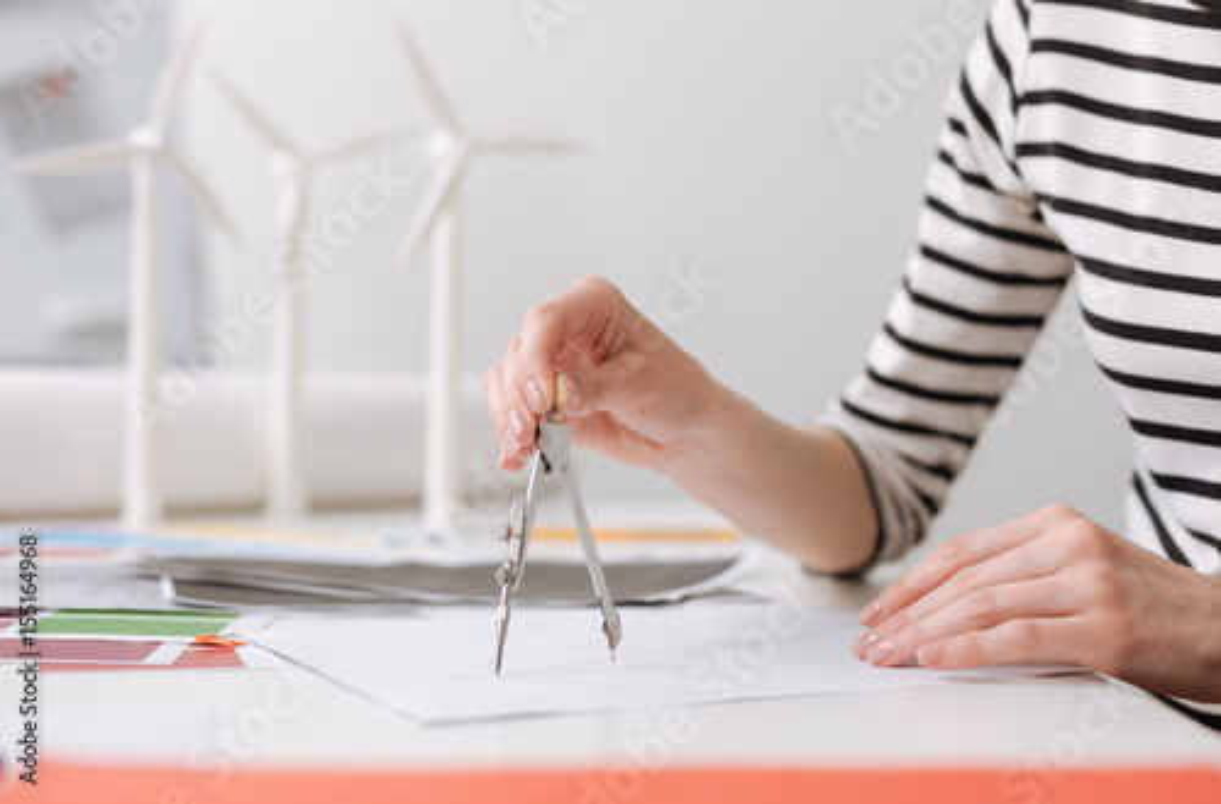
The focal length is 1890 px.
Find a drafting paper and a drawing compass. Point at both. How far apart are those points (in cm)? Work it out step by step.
Drafting paper: at (584, 668), depth ≈ 80.9 cm
Drawing compass: at (526, 524), depth ≈ 80.7 cm
Gap across the image ≈ 6.7 cm
Depth gap = 80.9 − 80.7 = 0.2 cm
Distance = √(gap across the image² + depth gap²) = √(6.7² + 0.2²) = 6.7 cm
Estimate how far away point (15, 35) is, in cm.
196.1
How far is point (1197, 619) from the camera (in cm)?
83.1
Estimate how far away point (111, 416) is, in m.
1.396
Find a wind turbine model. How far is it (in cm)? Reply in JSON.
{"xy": [450, 279], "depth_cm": 141.9}
